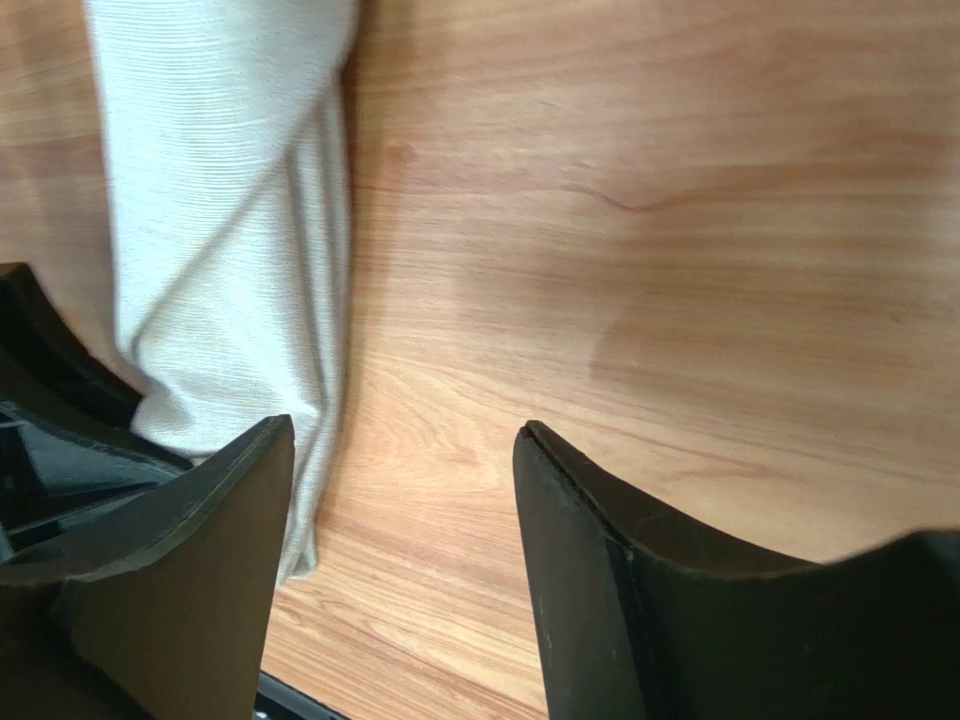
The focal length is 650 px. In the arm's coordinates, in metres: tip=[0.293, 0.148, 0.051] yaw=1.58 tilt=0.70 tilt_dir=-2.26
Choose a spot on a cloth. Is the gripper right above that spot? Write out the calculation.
Cloth: at (225, 158)
Where the gripper would land: (477, 366)
Gap right in the image: about -0.068 m
Gap up in the image: about 0.055 m
Image right, in the arm's axes = (cos(yaw), sin(yaw)) = (cos(1.58), sin(1.58)) = (-0.009, 1.000)
Image up, in the arm's axes = (-sin(yaw), cos(yaw)) = (-1.000, -0.009)
Move = gap right * image right + gap up * image up = -0.068 * (-0.009, 1.000) + 0.055 * (-1.000, -0.009) = (-0.054, -0.068) m
Target = tip + move = (0.293, 0.148) + (-0.054, -0.068) = (0.239, 0.080) m
Length of the move = sqrt((-0.054)^2 + (-0.068)^2) = 0.087 m
Lined up (within 0.02 m)? 0.087 >= 0.02, so no
